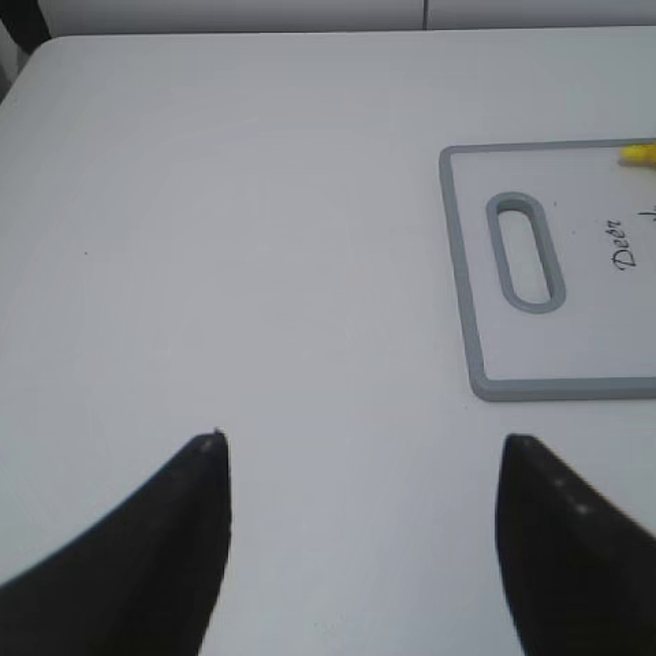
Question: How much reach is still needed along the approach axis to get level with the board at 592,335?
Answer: 276 mm

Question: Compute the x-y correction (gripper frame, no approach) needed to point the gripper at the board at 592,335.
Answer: 142 mm right, 86 mm down

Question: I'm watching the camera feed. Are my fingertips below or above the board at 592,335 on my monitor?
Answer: below

